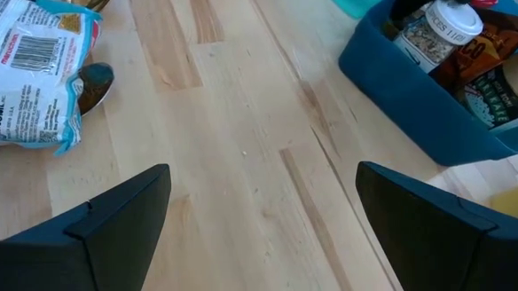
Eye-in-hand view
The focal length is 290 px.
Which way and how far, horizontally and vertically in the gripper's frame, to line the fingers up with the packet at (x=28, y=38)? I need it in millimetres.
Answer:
Move 155 millimetres left and 45 millimetres up.
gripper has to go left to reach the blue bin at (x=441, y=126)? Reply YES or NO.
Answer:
NO
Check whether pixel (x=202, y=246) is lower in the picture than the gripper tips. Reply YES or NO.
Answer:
YES.
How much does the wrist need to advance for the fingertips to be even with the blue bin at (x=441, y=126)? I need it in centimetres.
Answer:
I'd say 16.3 centimetres.
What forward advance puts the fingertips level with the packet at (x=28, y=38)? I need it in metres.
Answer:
I'd say 0.104 metres.
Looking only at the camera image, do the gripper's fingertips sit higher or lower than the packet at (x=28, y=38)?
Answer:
The gripper's fingertips are lower in the camera image.
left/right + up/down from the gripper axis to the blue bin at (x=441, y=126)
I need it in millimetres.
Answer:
You'd move 178 millimetres right and 38 millimetres down.
